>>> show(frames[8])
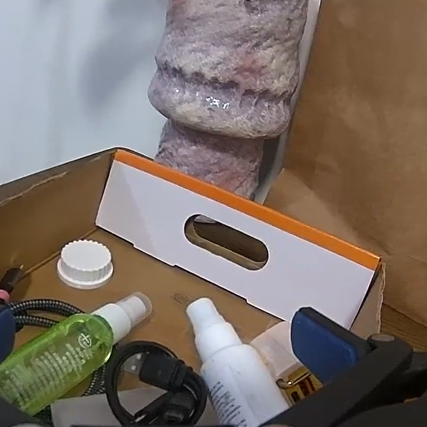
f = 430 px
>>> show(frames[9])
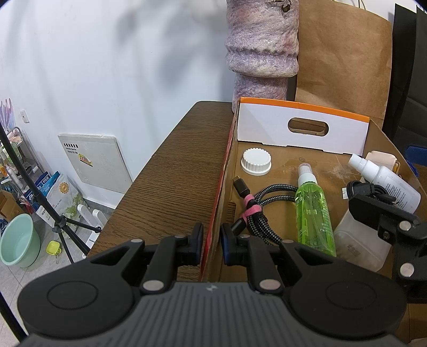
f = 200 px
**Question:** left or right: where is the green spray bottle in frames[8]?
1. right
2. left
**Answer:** 2

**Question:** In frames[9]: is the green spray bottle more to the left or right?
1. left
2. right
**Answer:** 2

